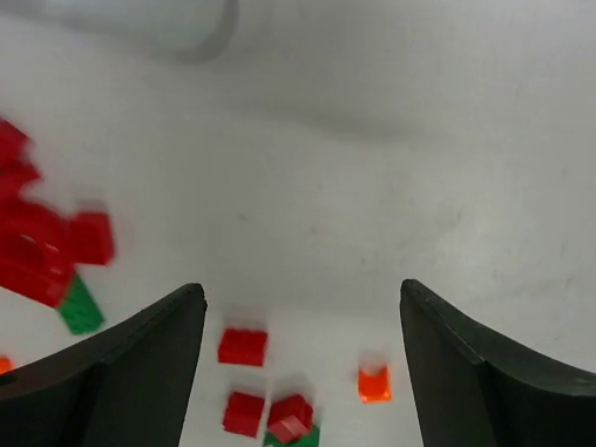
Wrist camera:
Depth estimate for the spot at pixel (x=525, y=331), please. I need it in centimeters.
22.4 centimeters
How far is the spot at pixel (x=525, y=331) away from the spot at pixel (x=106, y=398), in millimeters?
206 millimeters
